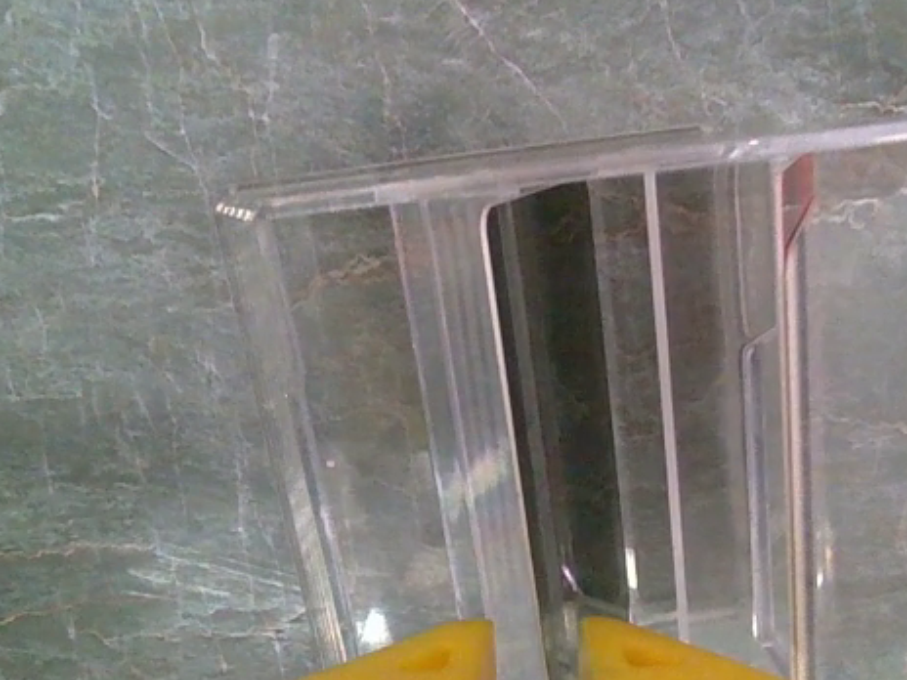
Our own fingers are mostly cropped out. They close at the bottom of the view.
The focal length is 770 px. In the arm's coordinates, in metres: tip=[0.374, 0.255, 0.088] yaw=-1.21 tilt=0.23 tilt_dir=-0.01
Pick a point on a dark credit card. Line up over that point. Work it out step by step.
Dark credit card: at (565, 352)
Where the gripper would land: (510, 457)
Gap right in the picture ≈ 0.011 m
Gap up in the picture ≈ 0.023 m
Picture right, in the arm's axes = (cos(yaw), sin(yaw)) = (cos(-1.21), sin(-1.21)) = (0.353, -0.936)
Picture up, in the arm's axes = (-sin(yaw), cos(yaw)) = (0.936, 0.353)
Move = gap right * picture right + gap up * picture up = 0.011 * (0.353, -0.936) + 0.023 * (0.936, 0.353) = (0.025, -0.002) m
New position = tip + move = (0.374, 0.255) + (0.025, -0.002) = (0.399, 0.253) m
Distance to move = sqrt(0.025^2 + (-0.002)^2) = 0.025 m
Already lined up (within 0.02 m)? 0.025 >= 0.02, so no
